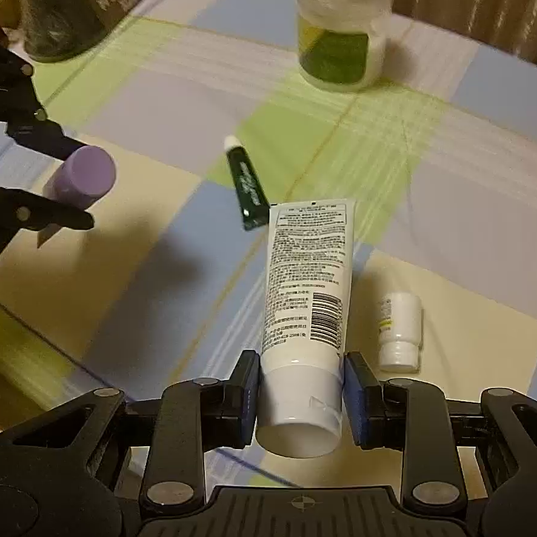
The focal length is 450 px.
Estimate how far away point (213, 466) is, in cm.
25.4
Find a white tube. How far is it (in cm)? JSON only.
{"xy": [288, 380], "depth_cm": 12.0}
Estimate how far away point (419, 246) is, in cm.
31.4
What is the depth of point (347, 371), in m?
0.12
